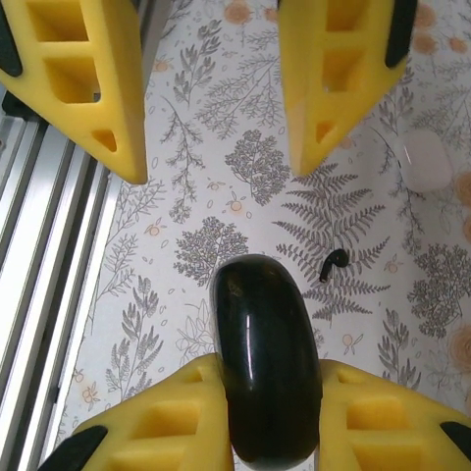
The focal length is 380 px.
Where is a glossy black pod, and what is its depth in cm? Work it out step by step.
Position in the image: (263, 331)
Endpoints: (221, 369), (316, 354)
Size in pixels = √((316 - 221)² + (369 - 354)²) = 96 px
Actual size ≈ 1.9 cm
Depth = focal length · actual size / size in pixels = 380 · 1.9 / 96 = 7.5 cm
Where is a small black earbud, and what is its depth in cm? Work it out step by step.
Position in the image: (340, 259)
Endpoints: (320, 273), (347, 253)
Size in pixels = √((347 - 320)² + (273 - 253)²) = 34 px
Actual size ≈ 2.8 cm
Depth = focal length · actual size / size in pixels = 380 · 2.8 / 34 = 31.3 cm
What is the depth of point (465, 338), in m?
0.311
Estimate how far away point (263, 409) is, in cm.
7.1
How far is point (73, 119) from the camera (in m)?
0.089
